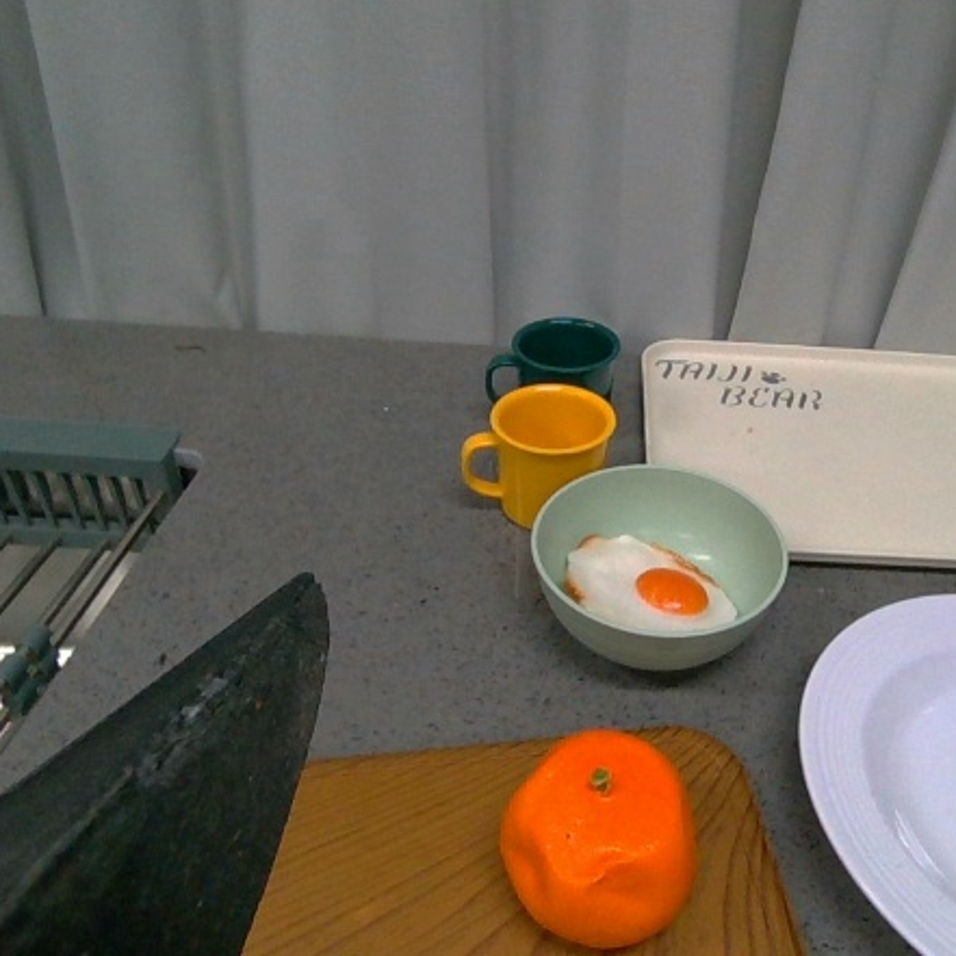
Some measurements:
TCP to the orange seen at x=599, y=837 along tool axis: 11 cm
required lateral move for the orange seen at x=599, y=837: left
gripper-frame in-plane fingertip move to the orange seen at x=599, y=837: 1 cm left / 20 cm down
